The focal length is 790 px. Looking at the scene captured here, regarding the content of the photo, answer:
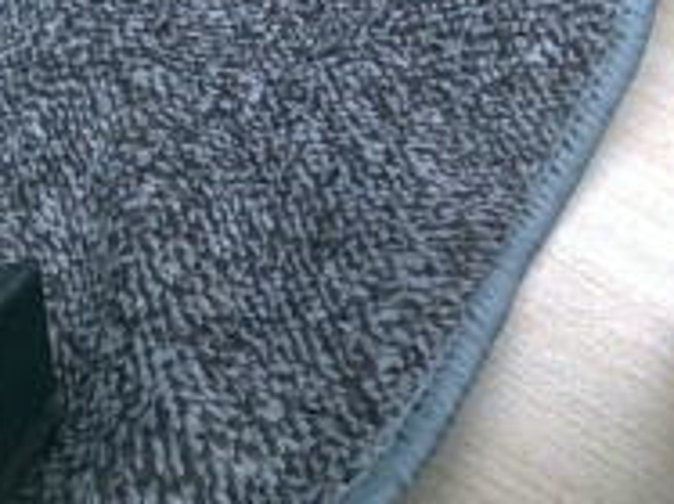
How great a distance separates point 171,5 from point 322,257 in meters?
0.046

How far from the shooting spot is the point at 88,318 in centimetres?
9.1

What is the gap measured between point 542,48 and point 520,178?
0.020m

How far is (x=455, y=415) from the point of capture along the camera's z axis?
0.091 meters

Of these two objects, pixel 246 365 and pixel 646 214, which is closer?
pixel 246 365

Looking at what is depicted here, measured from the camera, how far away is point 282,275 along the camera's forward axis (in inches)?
3.62

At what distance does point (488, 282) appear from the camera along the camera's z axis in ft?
0.303

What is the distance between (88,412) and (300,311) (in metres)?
0.026

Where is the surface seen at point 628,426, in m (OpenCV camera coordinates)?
(0.037, 0.022, 0.098)

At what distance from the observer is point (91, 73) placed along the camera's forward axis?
0.105 m

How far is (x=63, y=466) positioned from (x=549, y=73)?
0.251ft

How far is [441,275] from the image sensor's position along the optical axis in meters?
0.091

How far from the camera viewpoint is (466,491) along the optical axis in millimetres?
95

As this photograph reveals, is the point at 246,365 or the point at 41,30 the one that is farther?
the point at 41,30

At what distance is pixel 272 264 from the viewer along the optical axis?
0.304ft

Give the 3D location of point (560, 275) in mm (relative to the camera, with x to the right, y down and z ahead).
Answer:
(30, 3, 104)

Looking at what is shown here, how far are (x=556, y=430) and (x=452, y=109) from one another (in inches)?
1.68

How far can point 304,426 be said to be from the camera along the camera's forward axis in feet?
0.277

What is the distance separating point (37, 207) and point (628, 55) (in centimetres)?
8.0

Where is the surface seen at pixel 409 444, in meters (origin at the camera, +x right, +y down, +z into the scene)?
(0.008, 0.021, 0.084)
